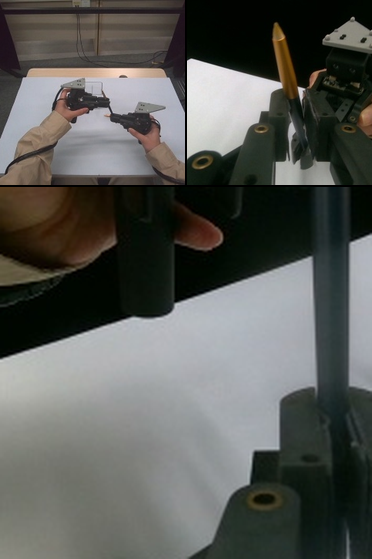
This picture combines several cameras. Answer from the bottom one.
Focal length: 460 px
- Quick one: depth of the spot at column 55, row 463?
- 33.6 centimeters from the camera.
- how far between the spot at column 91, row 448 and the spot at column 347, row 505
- About 27.7 centimeters apart.
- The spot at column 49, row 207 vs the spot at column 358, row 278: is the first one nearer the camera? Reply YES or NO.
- YES
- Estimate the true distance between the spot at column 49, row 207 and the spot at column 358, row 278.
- I get 35.2 centimeters.
